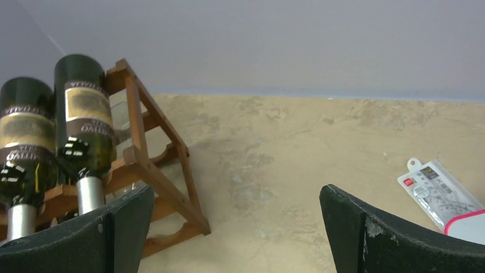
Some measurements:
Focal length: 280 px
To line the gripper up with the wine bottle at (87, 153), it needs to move 0.189 m to the left.
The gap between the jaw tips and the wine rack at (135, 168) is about 0.237 m.
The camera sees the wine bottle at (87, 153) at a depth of 0.352 m.
